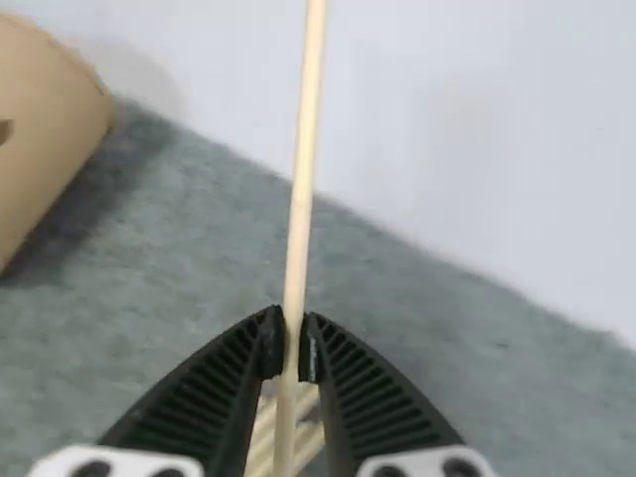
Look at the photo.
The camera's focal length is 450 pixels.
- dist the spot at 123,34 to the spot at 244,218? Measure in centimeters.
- 12.6 cm or so.
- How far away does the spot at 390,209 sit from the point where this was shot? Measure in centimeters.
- I'd estimate 27.8 cm.
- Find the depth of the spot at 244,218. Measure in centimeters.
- Looks like 25.2 cm.
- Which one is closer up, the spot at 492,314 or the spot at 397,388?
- That would be the spot at 397,388.
